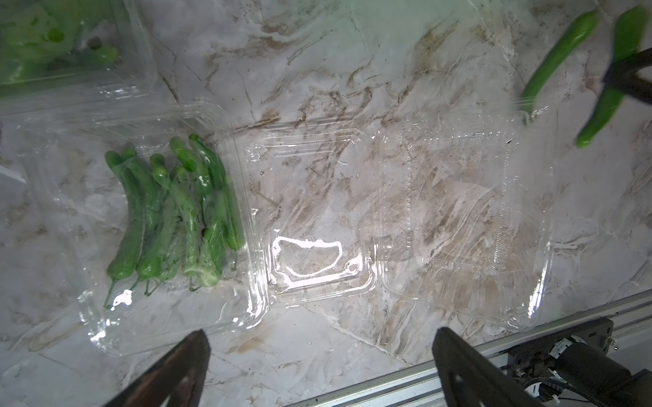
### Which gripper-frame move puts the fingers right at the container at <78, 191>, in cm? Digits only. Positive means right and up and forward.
(-22, 1, 13)

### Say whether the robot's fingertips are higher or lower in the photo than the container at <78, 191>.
lower

